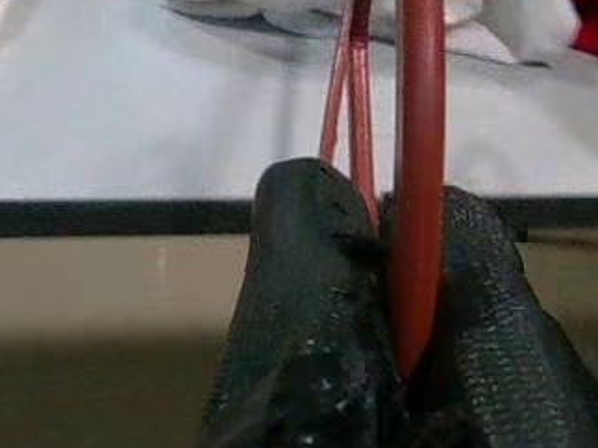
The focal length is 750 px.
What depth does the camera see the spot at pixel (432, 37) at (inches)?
Looks like 2.5 inches.

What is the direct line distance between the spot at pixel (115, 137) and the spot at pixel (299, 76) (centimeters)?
Just about 8.2 centimeters.

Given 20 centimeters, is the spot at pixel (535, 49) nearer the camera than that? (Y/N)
N.

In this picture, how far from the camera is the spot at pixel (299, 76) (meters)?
Somewhere near 0.307 meters.

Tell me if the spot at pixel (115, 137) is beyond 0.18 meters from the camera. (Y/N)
Y.

